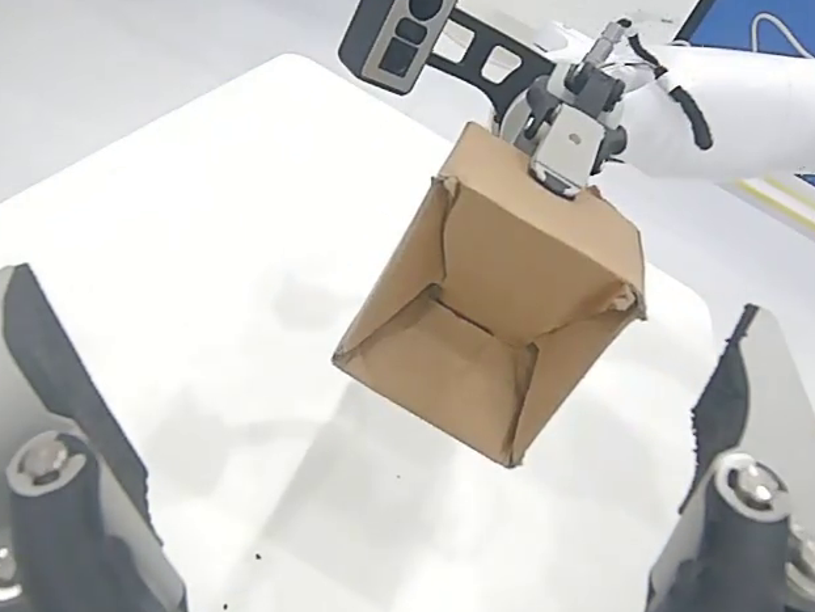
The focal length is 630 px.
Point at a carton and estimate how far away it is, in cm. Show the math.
Position in the image: (519, 288)
Edges: (400, 241), (599, 357)
Size in pixels = sqrt((599 - 400)**2 + (357 - 241)**2) = 230 px
Real size ~ 7.4 cm
Distance from the camera = focal length * real size / size in pixels = 630 * 7.4 / 230 = 20.3 cm
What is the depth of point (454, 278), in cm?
21.7
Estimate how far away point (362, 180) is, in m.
0.618
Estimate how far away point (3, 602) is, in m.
0.074
